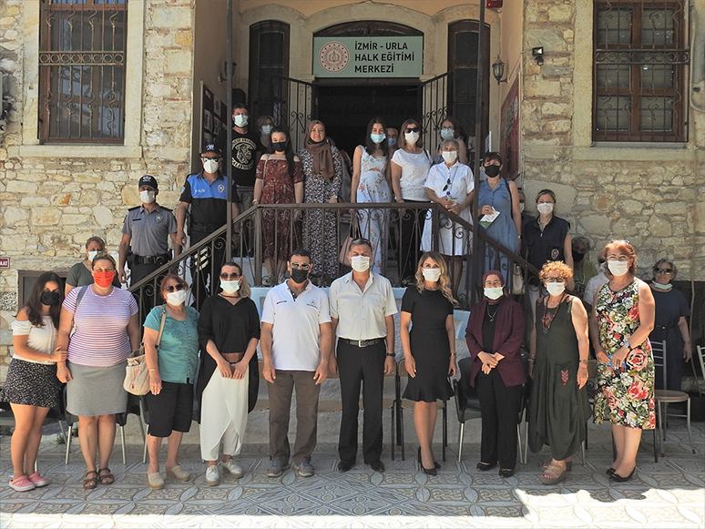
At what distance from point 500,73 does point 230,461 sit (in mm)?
5637

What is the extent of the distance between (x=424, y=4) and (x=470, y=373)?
569 centimetres

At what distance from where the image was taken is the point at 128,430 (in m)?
5.75

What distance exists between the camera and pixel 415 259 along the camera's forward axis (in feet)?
20.0

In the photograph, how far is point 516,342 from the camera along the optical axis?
465cm

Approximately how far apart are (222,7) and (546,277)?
5.80m

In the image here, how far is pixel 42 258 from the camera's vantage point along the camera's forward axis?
7.23 meters

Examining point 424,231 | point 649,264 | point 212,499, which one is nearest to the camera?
point 212,499

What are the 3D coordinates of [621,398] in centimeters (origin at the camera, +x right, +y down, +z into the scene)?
(191, 95, 463)

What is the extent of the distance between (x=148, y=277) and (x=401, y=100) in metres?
5.52

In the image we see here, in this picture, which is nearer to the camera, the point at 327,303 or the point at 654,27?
the point at 327,303

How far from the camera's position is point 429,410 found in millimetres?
4766

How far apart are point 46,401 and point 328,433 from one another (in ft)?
7.41

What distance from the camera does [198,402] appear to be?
4.82m

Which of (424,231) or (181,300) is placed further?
(424,231)

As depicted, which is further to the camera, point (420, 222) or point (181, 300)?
point (420, 222)

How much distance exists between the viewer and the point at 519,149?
702cm

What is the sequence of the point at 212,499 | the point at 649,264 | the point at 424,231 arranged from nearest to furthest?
the point at 212,499, the point at 424,231, the point at 649,264

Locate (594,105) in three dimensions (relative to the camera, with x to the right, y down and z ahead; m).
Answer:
(2.61, -1.72, 7.04)

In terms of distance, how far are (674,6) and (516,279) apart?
12.4ft

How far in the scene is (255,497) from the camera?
4355 millimetres

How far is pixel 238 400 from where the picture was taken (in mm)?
4711

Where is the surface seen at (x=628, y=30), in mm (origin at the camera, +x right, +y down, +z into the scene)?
(2987, -2538, 7070)
